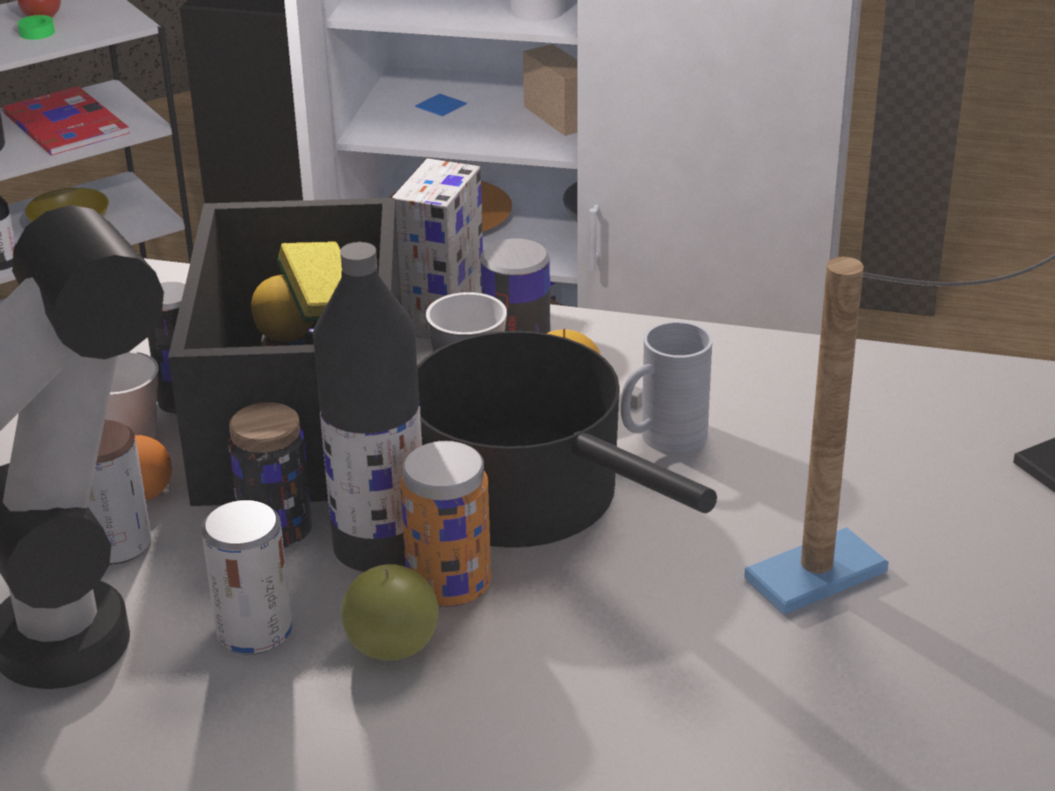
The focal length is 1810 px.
[request] Is the box @ (439, 236) more than 2.6 m from where the picture was taken? True or false?
[reply] False
[request] Is the mug @ (673, 388) more than 3.2 m from where the picture was taken? True or false?
[reply] False
[request] Is the pot @ (536, 409) more than 0.89 m from where the picture was taken? True or false?
[reply] True
[request] Is the jar @ (272, 465) more than 3 m from where the picture was taken? True or false?
[reply] False
